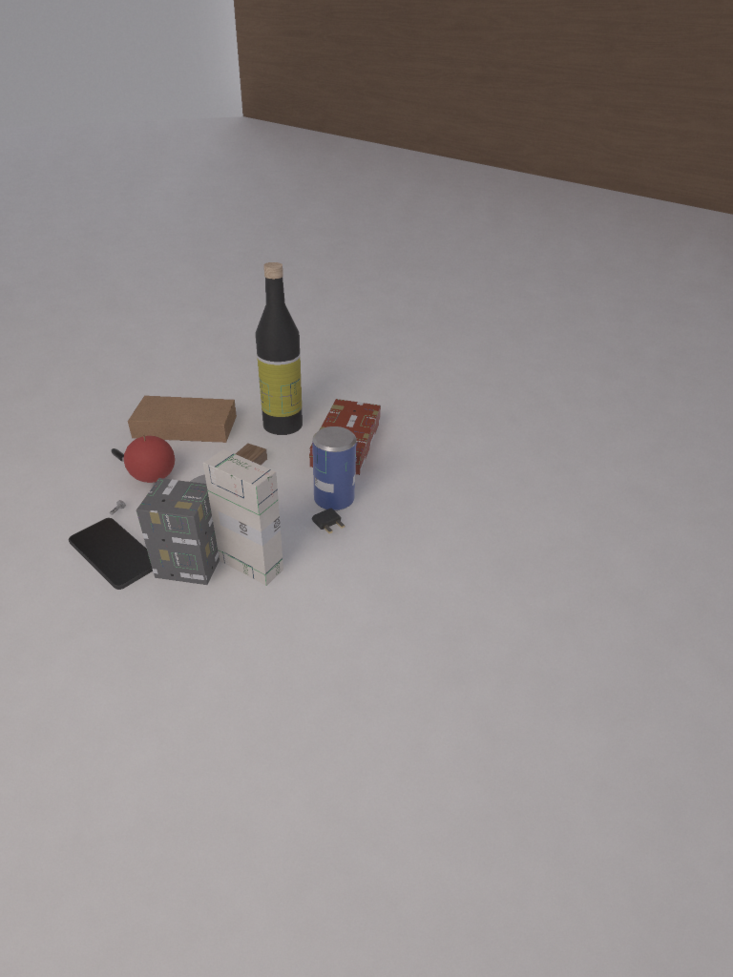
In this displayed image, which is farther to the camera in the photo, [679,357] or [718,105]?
[718,105]

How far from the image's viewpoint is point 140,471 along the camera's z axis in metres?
0.90

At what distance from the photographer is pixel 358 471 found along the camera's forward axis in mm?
981

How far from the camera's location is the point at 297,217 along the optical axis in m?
2.36

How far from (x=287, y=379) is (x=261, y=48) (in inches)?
194.66

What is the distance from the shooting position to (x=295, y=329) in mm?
976

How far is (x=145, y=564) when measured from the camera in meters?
0.79

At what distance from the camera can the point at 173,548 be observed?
73.9 cm

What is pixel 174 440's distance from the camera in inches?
41.19

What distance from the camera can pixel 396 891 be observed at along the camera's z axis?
19.91 inches

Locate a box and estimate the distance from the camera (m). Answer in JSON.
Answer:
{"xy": [245, 515], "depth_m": 0.715}

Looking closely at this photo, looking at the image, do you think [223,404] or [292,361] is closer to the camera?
[292,361]

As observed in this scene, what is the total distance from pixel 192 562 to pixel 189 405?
0.42 meters

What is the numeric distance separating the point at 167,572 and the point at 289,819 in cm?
36.0

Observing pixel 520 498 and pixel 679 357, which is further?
pixel 679 357

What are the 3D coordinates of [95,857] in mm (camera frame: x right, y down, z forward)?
(-246, 335, 518)

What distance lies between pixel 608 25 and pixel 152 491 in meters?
3.40

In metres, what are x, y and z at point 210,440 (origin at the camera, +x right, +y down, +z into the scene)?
(-0.286, -0.088, 1.044)
